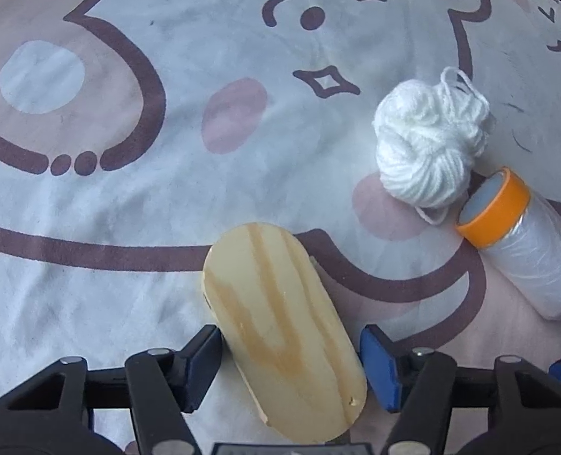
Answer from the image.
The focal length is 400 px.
Report the depth value at the pale oval wooden board at column 282, row 327. No need to be exact. Spell it out. Answer: One hundred forty millimetres
I'd like to know which is nearer the camera: the bear-print cloth at column 88, row 226 or the spot at column 196, row 29. Answer: The bear-print cloth at column 88, row 226
How far away does the spot at column 374, row 129 sit from the point where this was shot? No need to be exact. Spell it out. Answer: One hundred ninety-nine millimetres
